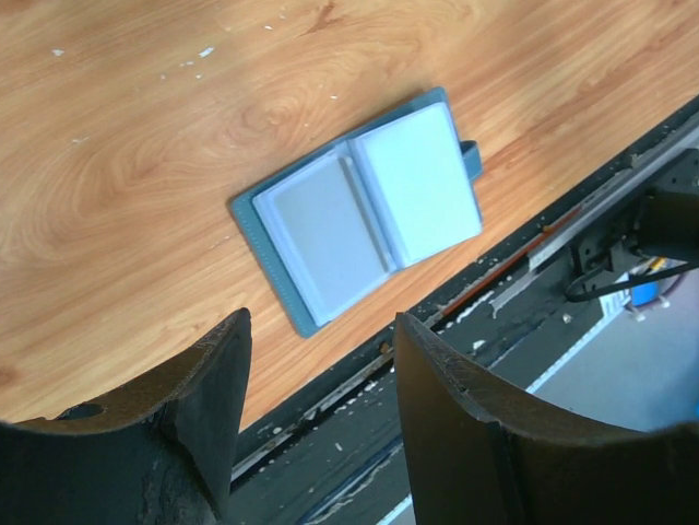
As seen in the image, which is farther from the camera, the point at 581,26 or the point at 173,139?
the point at 581,26

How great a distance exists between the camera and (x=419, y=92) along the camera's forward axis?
0.320m

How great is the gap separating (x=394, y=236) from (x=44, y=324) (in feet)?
0.689

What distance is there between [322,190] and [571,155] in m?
0.248

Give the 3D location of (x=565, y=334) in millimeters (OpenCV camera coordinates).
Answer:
(205, 68, 459)

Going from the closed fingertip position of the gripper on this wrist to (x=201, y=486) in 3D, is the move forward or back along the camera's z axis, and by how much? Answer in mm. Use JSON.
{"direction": "back", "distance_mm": 64}

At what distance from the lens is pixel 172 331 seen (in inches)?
10.55

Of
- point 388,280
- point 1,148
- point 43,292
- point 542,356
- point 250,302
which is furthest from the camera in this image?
point 542,356

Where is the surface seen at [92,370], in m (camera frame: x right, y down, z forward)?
(-0.141, 0.059, 0.249)

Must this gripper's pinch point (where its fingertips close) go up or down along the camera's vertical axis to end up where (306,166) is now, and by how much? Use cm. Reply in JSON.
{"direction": "up", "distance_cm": 7.5}

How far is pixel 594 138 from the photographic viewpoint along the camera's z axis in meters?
0.423

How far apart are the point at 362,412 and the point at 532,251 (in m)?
0.206

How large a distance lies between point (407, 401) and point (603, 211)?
40.0 cm

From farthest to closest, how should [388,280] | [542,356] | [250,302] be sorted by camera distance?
[542,356]
[388,280]
[250,302]

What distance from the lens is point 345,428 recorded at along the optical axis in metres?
0.351

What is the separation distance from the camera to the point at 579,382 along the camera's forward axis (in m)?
0.492

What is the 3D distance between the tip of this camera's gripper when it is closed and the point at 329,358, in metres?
0.186

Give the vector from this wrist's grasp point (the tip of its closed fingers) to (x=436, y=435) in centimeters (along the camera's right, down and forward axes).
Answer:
(2.6, 1.5, -5.6)

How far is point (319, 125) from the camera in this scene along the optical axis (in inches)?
11.31

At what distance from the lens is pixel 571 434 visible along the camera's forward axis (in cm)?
6.2

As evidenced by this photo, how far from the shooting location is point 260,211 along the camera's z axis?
269mm

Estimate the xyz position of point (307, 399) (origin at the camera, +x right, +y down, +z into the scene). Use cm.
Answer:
(-3.0, 9.7, 33.2)

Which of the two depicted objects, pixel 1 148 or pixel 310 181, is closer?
pixel 1 148

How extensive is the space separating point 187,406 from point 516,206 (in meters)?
0.359

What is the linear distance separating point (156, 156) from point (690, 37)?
506 mm

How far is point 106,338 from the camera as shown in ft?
0.820
